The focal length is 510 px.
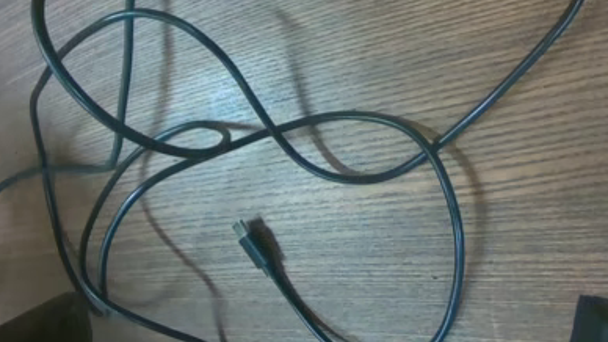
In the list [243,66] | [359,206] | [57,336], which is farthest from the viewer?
[243,66]

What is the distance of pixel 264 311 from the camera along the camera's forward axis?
237 mm

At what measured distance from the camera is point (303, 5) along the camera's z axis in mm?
207

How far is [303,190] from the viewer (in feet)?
0.716

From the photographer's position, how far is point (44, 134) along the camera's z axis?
305 millimetres

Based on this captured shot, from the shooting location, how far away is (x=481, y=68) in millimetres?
173

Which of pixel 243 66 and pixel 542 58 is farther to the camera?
pixel 243 66

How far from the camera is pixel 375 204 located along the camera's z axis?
0.202 meters

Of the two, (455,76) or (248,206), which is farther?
(248,206)

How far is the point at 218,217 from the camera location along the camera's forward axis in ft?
0.800

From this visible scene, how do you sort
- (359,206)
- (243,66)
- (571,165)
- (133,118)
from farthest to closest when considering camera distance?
(133,118), (243,66), (359,206), (571,165)

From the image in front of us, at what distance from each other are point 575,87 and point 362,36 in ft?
0.261

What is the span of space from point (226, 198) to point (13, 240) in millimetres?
176

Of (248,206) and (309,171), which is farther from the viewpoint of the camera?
(248,206)

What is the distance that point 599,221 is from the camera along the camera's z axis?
0.161 metres

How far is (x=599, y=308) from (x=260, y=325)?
174mm

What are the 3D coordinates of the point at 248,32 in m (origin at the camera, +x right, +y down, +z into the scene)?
(-0.024, -0.061, 0.223)

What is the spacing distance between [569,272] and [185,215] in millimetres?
171

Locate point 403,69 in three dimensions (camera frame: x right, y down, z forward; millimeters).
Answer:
(38, -38, 189)

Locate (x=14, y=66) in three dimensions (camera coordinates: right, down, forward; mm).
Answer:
(-174, -63, 313)

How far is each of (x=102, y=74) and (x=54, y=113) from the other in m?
0.048

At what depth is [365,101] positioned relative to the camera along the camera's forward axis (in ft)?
0.649

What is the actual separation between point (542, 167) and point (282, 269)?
11.7 centimetres
